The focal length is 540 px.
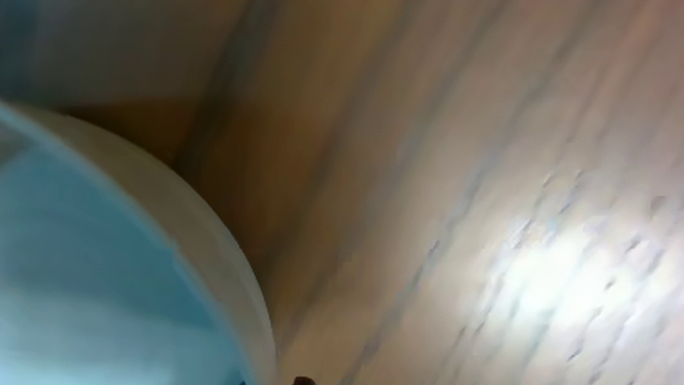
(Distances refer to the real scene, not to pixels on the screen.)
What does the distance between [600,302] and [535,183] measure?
0.028 metres

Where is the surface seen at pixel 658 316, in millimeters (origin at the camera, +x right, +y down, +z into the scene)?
(61, 24, 111)

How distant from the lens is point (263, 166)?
100 mm

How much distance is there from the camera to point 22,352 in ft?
0.341

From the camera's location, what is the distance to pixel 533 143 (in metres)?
0.101

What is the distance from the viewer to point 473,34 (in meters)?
0.096

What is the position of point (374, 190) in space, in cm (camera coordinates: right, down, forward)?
(0.6, 0.0, 10.2)

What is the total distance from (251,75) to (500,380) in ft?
0.262

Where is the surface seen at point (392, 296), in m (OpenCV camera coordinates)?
(0.010, 0.021, 0.109)

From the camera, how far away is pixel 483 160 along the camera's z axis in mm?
102

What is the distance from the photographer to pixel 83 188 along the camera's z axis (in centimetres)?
9.5

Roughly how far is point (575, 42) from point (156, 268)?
8.4cm

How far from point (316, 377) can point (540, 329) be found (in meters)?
0.046

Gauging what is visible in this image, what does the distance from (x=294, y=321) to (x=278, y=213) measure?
0.077ft

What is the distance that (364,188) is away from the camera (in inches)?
4.03

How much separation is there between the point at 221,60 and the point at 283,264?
4.0cm

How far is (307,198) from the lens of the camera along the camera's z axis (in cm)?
10.2

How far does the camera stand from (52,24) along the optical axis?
0.092 m
